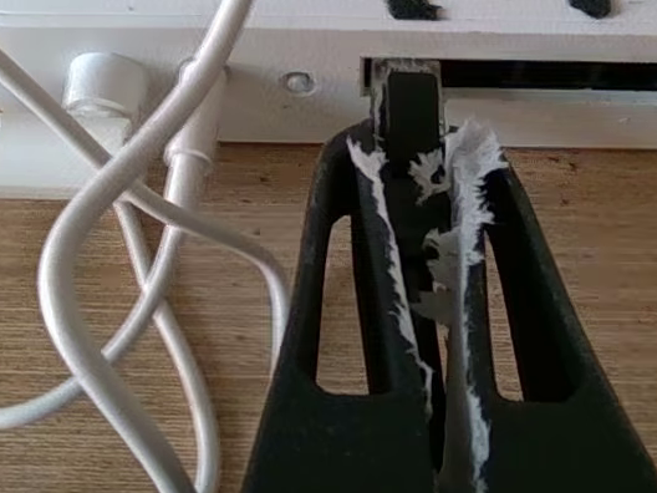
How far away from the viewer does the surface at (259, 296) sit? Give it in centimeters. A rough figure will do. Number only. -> 14
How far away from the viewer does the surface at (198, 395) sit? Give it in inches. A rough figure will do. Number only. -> 5
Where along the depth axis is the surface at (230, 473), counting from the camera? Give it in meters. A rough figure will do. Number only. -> 0.13
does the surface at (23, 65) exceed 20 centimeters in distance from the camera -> no
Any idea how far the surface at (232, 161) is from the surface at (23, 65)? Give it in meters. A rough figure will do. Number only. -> 0.04
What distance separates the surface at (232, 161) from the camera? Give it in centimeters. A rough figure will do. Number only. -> 16
